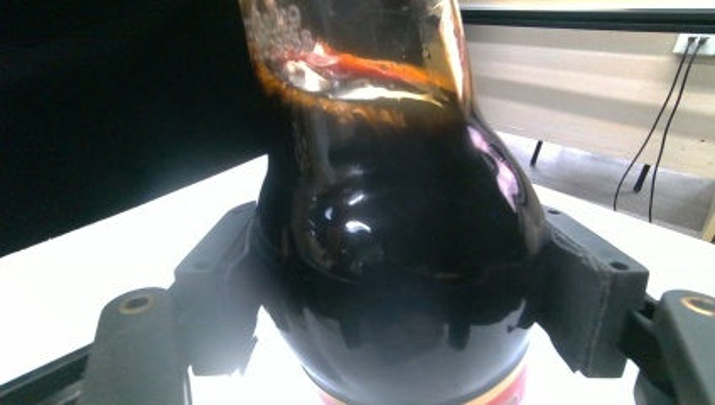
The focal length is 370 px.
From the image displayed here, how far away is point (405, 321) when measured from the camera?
0.062 meters

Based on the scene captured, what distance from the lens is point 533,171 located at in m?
1.549

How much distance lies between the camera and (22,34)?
0.349m

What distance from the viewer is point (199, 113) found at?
47.2 centimetres

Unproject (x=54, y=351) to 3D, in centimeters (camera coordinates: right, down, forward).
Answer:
(-21.1, 10.4, 25.4)

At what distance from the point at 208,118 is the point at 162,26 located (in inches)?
4.55

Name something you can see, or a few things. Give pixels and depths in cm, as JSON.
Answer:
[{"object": "bottle", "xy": [392, 228], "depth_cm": 5.8}]

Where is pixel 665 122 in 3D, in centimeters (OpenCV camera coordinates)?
(90.8, -23.8, 106.6)

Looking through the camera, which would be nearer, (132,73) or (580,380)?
(580,380)

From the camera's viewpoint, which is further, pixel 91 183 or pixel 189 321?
pixel 91 183

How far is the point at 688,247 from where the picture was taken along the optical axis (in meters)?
0.307

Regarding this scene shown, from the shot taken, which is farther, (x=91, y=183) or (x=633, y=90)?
(x=633, y=90)

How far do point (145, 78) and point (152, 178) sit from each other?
0.120 meters

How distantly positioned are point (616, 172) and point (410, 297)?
1750 mm

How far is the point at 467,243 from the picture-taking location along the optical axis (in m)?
0.060

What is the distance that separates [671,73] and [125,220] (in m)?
1.329

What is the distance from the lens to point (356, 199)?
0.190 ft

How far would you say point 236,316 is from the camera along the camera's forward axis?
0.237 ft
